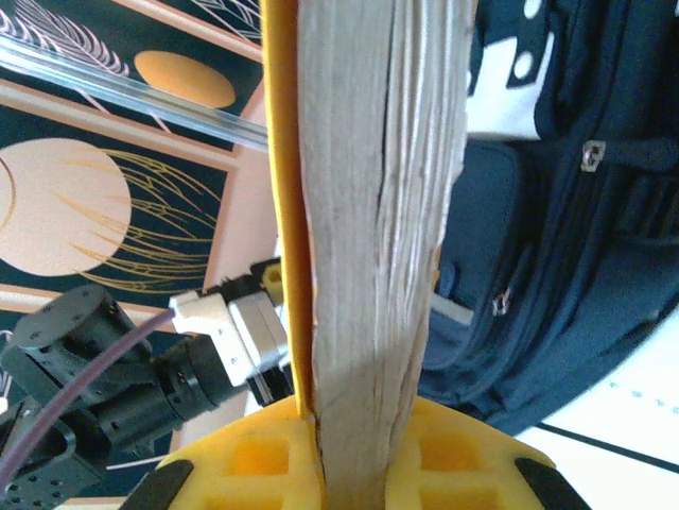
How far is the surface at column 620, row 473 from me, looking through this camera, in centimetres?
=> 20.9cm
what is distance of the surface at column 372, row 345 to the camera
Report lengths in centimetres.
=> 6.4cm
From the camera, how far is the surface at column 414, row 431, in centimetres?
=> 7.1cm
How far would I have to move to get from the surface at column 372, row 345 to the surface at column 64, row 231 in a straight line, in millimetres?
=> 860mm
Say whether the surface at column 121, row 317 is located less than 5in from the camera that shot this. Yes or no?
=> no
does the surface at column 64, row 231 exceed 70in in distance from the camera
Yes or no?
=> no
